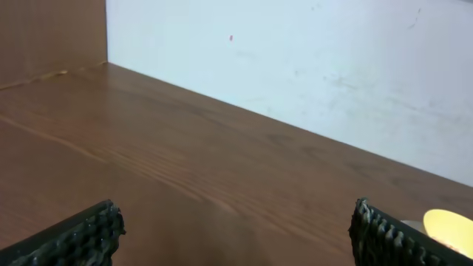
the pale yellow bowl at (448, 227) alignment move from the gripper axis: right: 289 mm, down: 188 mm
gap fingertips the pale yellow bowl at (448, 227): 383 mm
